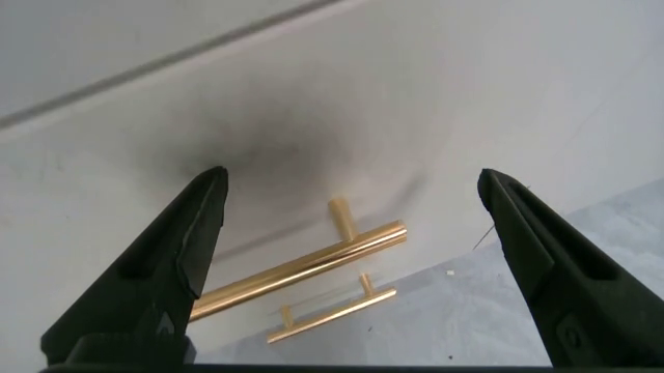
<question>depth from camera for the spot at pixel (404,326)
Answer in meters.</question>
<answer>Depth: 0.568 meters.</answer>
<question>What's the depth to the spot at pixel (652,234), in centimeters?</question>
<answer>Maybe 57.7 centimeters.</answer>
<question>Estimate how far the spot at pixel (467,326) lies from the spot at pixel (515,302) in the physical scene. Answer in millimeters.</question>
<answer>Best guess: 92 millimeters.</answer>
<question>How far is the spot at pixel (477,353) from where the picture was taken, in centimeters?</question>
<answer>54.0 centimeters, roughly.</answer>
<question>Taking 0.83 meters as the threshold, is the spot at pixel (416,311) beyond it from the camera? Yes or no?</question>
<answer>no</answer>
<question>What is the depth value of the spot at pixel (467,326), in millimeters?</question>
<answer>Close to 557 millimeters.</answer>
